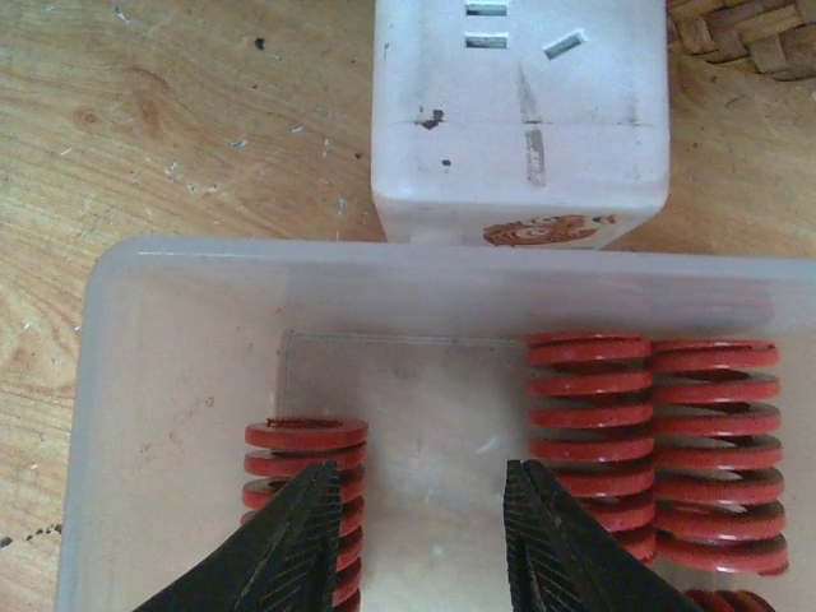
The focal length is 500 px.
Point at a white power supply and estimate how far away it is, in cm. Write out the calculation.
Location: (519, 128)
Opposite edges: (372, 123), (667, 123)
Span in the image = 667 - 372 = 295 px
Real span ≈ 5.4 cm
Distance = focal length × real span / span in the image = 500 × 5.4 / 295 = 9.2 cm
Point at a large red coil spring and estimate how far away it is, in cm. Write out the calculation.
Location: (718, 487)
Opposite edges: (716, 341), (721, 570)
Span in the image = √((721 - 716)² + (570 - 341)²) = 229 px
Real span ≈ 5.0 cm
Distance = focal length × real span / span in the image = 500 × 5.0 / 229 = 10.9 cm
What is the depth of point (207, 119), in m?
0.150
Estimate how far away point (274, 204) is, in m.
0.147
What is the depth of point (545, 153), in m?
0.088
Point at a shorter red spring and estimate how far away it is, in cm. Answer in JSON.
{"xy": [296, 443], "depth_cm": 10.9}
